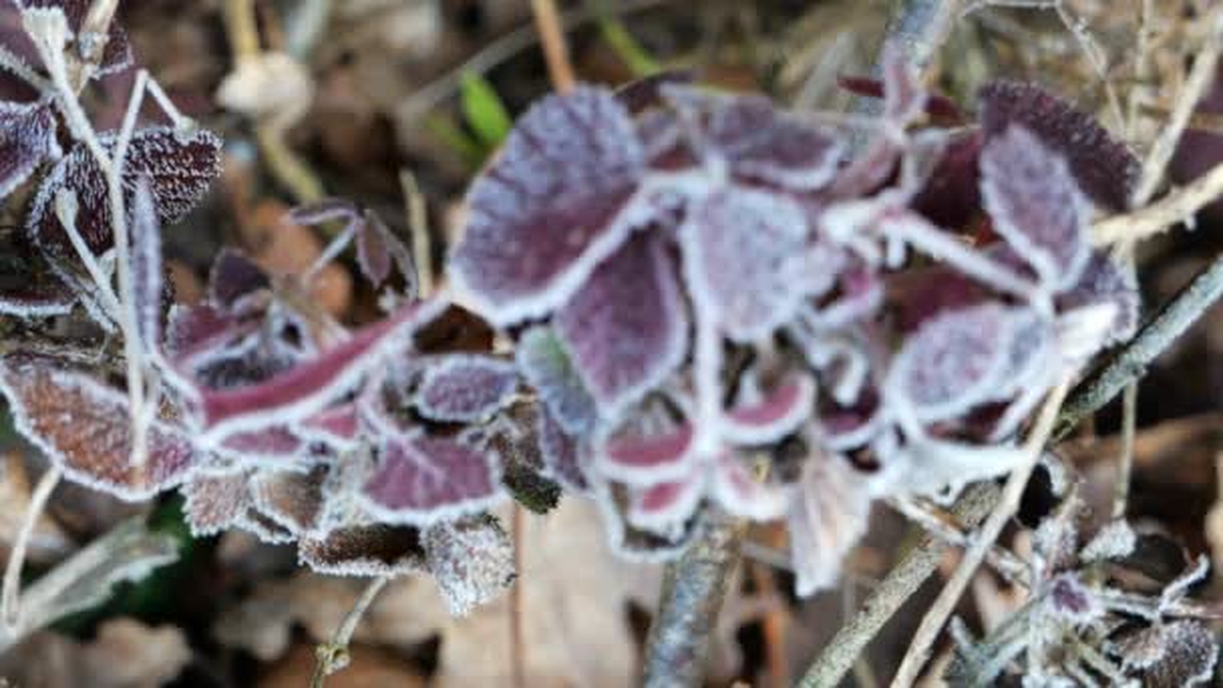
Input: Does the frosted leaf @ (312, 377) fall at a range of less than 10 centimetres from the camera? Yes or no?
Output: No.
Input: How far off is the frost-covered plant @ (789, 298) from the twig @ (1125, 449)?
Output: 12.3 centimetres.
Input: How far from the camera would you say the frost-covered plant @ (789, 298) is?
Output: 21.9 centimetres.
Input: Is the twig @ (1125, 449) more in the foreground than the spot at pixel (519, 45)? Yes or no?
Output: Yes.
